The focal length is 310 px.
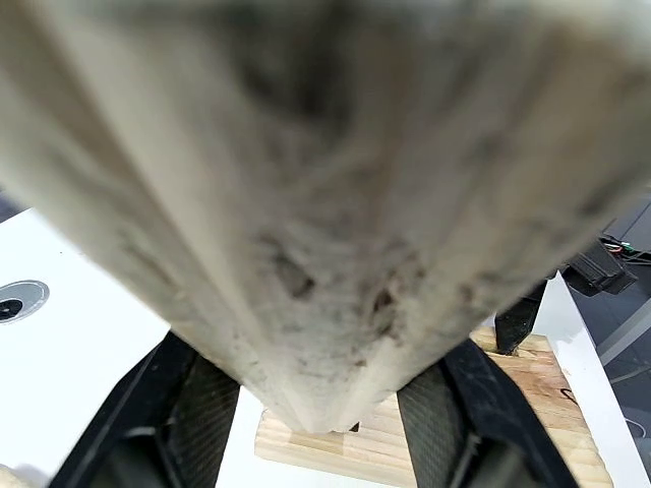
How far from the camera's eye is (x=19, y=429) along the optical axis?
21.3 cm

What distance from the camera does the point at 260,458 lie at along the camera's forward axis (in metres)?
0.215

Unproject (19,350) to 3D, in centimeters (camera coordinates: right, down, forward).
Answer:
(-25.7, 7.0, 25.6)

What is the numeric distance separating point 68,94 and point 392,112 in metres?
0.038

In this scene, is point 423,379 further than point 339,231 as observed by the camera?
Yes

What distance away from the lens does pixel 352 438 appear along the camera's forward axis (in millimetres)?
211

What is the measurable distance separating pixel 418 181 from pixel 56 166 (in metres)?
0.046

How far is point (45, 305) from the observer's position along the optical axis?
11.46 inches

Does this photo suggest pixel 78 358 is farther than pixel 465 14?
Yes

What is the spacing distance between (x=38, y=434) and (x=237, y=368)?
0.250 metres

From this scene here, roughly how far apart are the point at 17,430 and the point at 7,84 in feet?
0.945

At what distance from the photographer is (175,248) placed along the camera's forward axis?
0.156 feet

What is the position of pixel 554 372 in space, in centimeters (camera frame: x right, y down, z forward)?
(20.7, 9.6, 27.9)

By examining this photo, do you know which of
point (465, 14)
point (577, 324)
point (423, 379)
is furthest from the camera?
point (577, 324)

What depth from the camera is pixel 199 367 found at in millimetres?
64

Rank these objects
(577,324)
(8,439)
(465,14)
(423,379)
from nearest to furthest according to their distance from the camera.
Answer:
(465,14) → (423,379) → (8,439) → (577,324)

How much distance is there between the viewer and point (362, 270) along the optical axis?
48mm

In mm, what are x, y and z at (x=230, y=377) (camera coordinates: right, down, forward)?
(-23, 27, 74)

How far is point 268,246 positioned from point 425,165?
2.5cm

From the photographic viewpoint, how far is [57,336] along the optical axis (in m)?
0.270

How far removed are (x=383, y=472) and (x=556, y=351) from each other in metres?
0.239

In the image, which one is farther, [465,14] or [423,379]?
[423,379]

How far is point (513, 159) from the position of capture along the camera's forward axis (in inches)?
1.53
